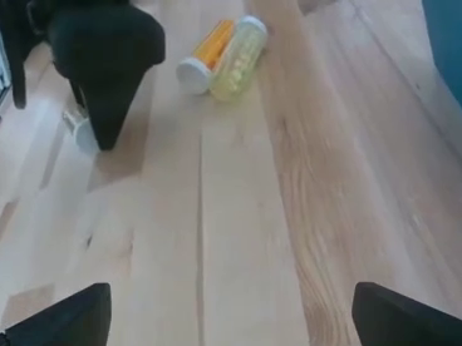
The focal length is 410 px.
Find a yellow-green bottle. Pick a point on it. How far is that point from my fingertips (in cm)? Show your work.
Where the fingertips would meet: at (233, 297), depth: about 10.9 cm
Yellow-green bottle: at (241, 54), depth: about 28.7 cm
Ahead = object depth - fingertip depth = 28.7 - 10.9 = 17.8 cm
Right of the fingertips: about 2.3 cm
Down from the fingertips: about -14.1 cm
Distance = sqrt(ahead^2 + right^2 + down^2) = sqrt(17.8^2 + 2.3^2 + (-14.1)^2) = 22.8 cm
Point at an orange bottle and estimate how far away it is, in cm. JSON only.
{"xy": [197, 67], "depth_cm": 28.6}
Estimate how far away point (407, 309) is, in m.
0.085
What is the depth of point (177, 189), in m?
0.248
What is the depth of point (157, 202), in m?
0.249
